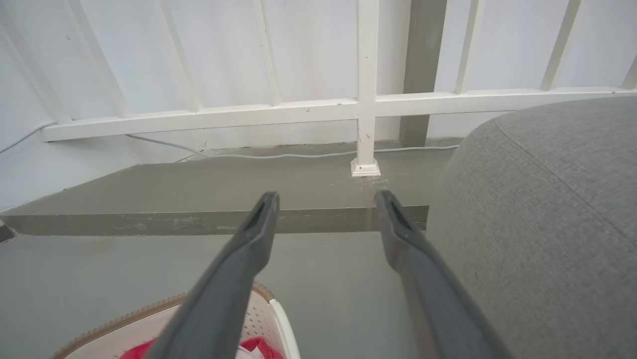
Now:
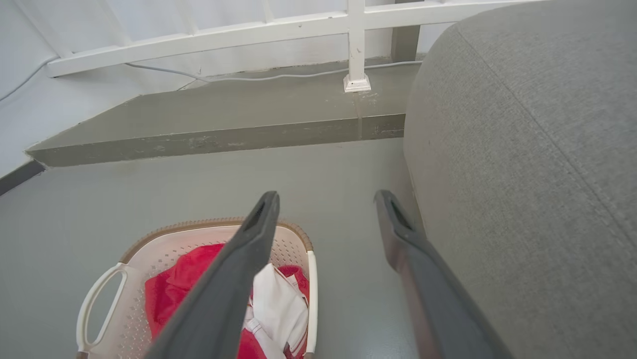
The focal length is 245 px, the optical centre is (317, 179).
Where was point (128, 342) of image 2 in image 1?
out of view
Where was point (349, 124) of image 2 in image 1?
[357, 214]
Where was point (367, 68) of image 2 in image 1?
[376, 151]
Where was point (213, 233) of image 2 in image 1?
out of view
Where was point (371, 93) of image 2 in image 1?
[381, 180]
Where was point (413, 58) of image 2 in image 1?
[423, 143]
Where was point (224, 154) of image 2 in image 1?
[211, 238]
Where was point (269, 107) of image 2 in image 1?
[269, 188]
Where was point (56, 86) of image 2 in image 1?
[49, 150]
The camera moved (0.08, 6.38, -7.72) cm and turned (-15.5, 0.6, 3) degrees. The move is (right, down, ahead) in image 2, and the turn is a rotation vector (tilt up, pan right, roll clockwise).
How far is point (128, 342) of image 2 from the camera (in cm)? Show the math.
Same point in image 1: out of view, so can't triangulate
Estimated depth: about 32.8 cm
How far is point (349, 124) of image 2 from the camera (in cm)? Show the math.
Same point in image 1: (357, 214)
Lens distortion: small
Without the rotation = (357, 214) rotated by (15.5, -0.6, -3) degrees = (354, 145)
Shift in y = 145 - 124 = 21 px
Pixels from centre = 145 - 179 = -34 px
Depth = (focal length * move down - pixels from centre * move ahead) / shift = (245 * 6.38 - (-34) * (-7.72)) / 21 = (1563.1 - 262.48) / 21 = 1300.62 / 21 = 61.9 cm
